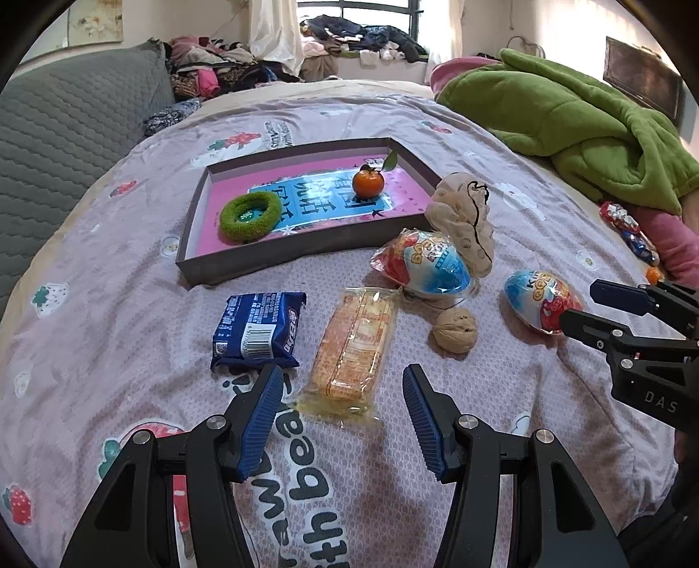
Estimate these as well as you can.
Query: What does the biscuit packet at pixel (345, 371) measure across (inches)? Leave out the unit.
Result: 1.5
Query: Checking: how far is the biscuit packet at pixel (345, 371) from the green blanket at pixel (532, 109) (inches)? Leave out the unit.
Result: 28.8
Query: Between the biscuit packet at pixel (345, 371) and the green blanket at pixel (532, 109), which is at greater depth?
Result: green blanket
